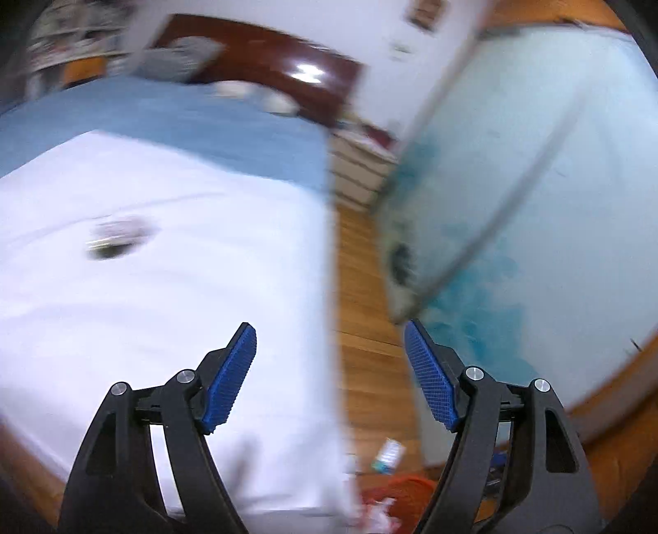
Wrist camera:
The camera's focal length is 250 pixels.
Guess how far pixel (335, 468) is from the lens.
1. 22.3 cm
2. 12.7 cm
1. 22.3 cm
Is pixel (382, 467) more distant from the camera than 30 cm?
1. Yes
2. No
1. Yes
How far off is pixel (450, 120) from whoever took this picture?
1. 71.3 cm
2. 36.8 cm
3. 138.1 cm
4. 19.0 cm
3. 138.1 cm
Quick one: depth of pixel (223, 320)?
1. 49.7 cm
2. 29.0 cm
2. 29.0 cm
